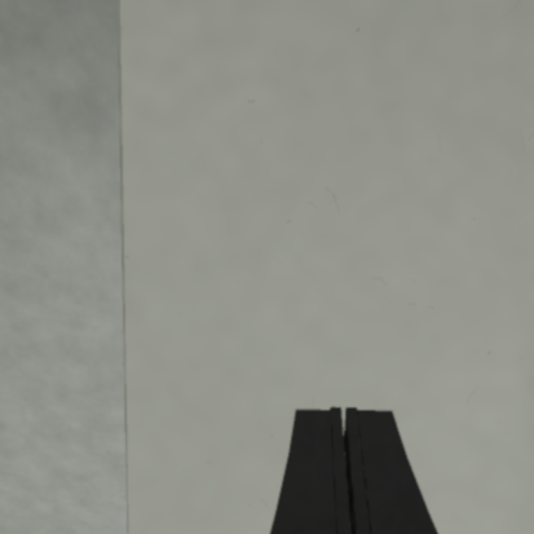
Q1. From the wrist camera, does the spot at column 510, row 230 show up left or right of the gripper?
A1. right

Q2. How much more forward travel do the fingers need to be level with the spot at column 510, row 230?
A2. 14.9 centimetres

